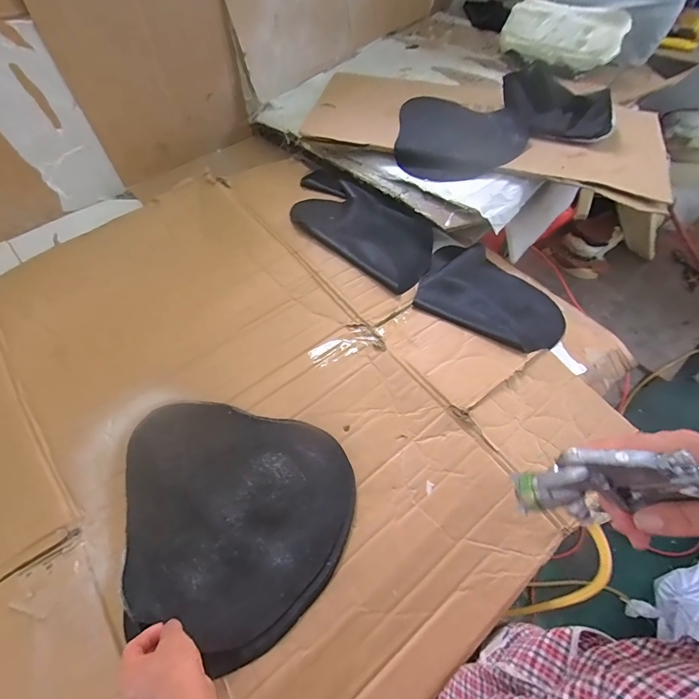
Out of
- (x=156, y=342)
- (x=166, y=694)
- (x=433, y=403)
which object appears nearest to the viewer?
(x=166, y=694)

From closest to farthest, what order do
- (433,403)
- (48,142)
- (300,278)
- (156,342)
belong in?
(433,403), (156,342), (300,278), (48,142)

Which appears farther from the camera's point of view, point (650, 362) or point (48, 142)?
point (650, 362)

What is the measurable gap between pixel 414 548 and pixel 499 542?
4.92 inches

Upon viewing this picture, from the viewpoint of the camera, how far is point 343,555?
0.53m

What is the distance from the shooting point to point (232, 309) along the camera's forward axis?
2.437 feet

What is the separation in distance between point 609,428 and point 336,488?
465 millimetres

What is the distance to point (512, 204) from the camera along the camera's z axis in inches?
33.59

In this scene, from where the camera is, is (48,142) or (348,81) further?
(348,81)

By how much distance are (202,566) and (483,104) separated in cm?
117.3

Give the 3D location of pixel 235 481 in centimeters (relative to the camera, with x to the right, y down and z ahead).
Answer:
(-17.2, 19.9, 57.2)

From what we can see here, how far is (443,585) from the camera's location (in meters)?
0.52

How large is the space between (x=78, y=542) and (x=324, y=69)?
1316mm

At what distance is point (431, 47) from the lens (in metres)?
1.18

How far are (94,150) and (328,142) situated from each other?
0.57m

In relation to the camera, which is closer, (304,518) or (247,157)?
(304,518)

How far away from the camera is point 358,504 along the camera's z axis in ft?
1.85

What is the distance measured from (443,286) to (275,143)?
70.9 centimetres

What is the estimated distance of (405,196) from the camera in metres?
0.88

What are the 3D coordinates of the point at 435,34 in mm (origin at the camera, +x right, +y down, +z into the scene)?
(275, -1008, 1212)

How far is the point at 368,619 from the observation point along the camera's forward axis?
495 millimetres

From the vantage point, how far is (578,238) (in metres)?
1.56

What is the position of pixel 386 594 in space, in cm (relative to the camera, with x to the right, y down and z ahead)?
(4.9, 32.9, 51.0)
